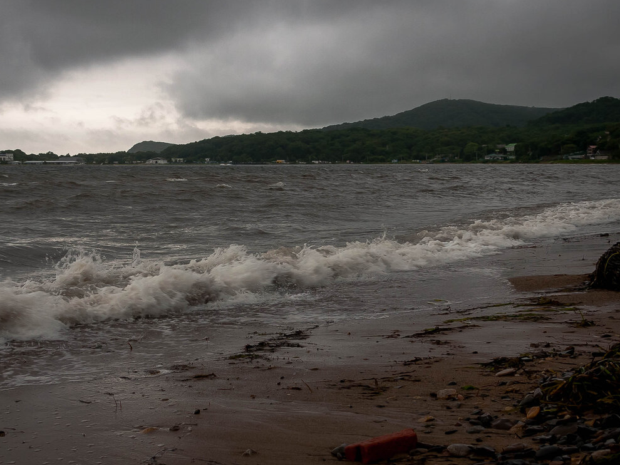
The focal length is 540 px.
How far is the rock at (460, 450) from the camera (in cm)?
276.0
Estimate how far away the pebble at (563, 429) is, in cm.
286.9
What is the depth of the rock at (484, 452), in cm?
272.9
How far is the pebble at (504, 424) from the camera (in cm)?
306.4
